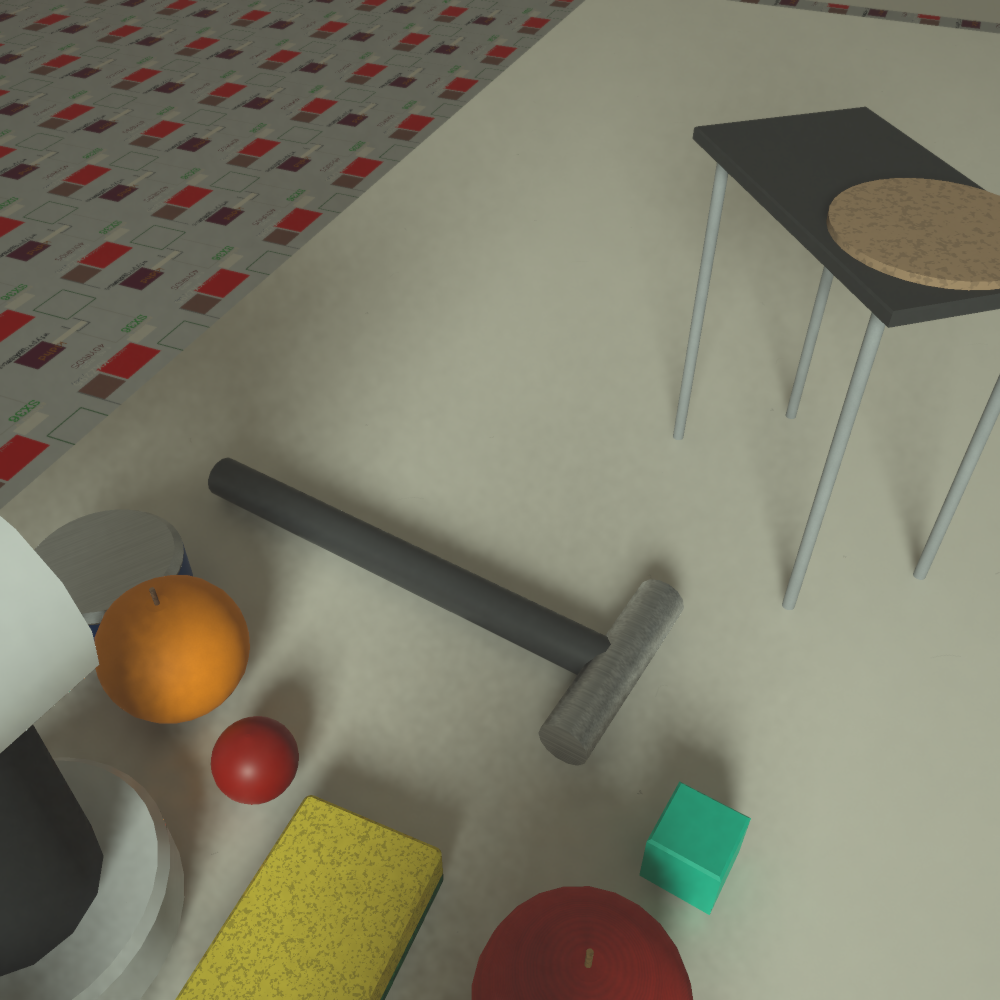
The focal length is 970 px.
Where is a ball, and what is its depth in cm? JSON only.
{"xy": [254, 760], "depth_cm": 43.1}
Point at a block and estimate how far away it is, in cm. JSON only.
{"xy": [694, 847], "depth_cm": 40.5}
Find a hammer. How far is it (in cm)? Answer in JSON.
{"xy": [482, 605], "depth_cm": 51.6}
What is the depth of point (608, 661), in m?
0.484
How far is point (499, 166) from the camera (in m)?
0.961
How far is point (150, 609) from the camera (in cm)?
45.5
